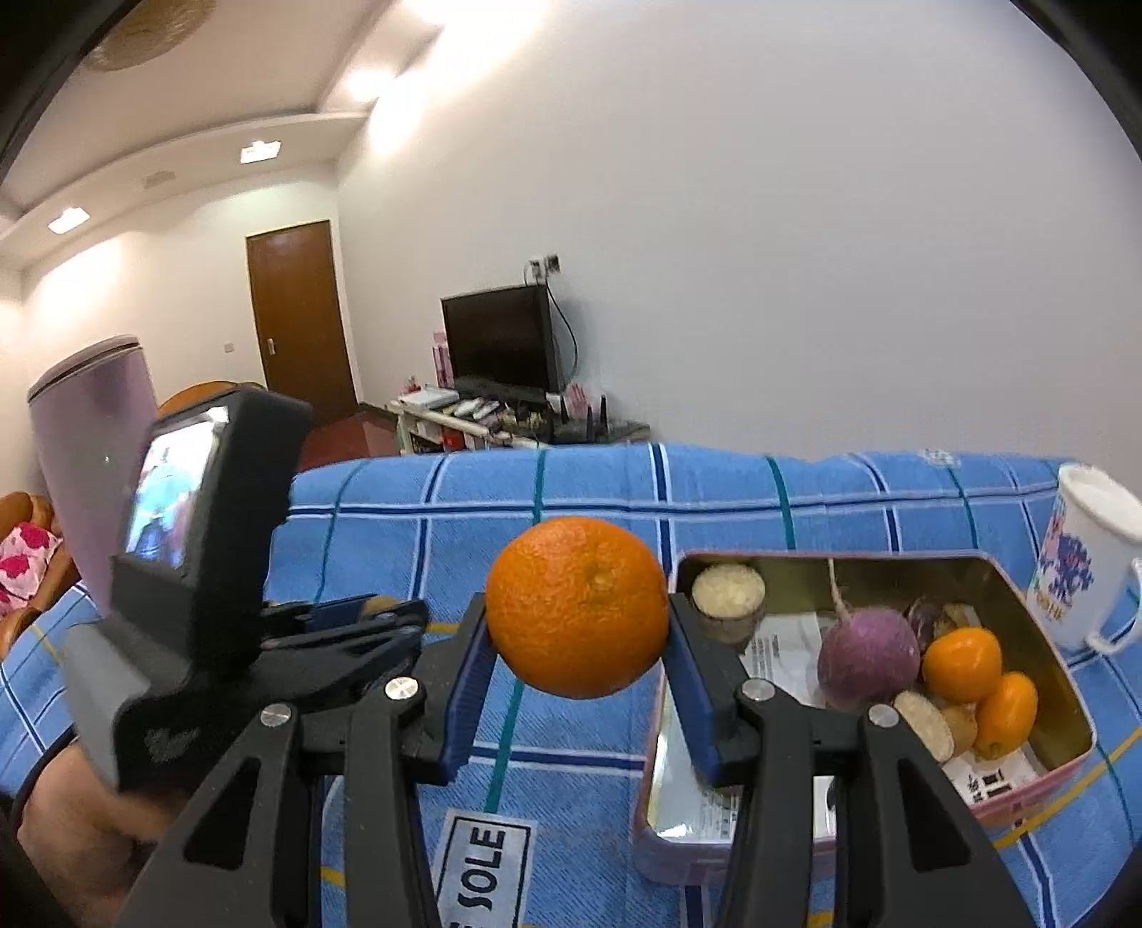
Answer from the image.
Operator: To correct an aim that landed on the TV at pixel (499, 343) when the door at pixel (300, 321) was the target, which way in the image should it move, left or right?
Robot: left
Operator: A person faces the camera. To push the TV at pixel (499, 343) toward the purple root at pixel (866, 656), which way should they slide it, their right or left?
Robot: left
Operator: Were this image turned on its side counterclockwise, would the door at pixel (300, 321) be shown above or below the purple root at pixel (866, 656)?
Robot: below
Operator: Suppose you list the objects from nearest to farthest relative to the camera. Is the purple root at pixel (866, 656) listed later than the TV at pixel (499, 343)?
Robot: no
